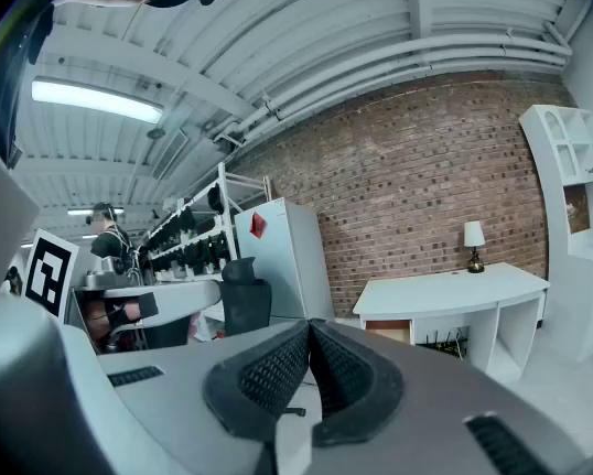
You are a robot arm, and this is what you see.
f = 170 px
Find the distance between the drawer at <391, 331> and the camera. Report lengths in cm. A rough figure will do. Around 91 centimeters.
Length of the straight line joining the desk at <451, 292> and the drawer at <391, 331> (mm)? Around 459 millimeters.
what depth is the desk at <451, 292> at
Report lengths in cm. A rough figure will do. Around 73 centimeters.
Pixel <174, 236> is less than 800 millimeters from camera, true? Nope.
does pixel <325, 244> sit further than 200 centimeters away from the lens Nope.
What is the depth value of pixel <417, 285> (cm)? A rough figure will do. Around 99 centimeters.
